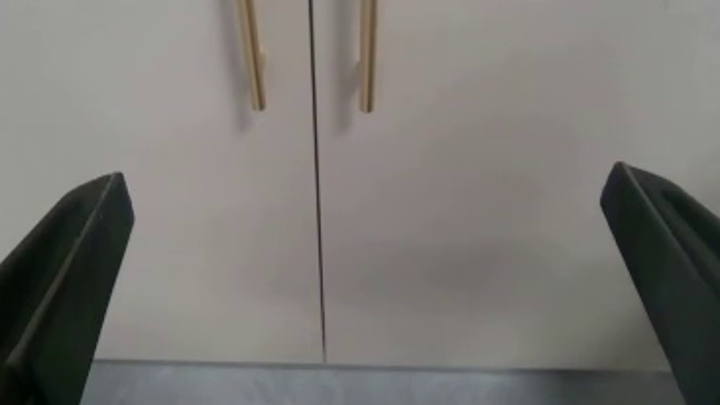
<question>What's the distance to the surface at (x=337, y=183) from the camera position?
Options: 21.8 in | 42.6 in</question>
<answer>21.8 in</answer>
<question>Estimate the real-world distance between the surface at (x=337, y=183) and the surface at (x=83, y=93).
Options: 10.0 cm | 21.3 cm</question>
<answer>21.3 cm</answer>
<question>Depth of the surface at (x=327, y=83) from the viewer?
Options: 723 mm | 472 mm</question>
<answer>472 mm</answer>
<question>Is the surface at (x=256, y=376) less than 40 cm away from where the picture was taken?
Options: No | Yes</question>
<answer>No</answer>
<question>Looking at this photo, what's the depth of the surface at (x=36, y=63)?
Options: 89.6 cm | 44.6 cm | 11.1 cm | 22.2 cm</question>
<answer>44.6 cm</answer>
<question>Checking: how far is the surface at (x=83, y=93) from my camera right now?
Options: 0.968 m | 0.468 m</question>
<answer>0.468 m</answer>
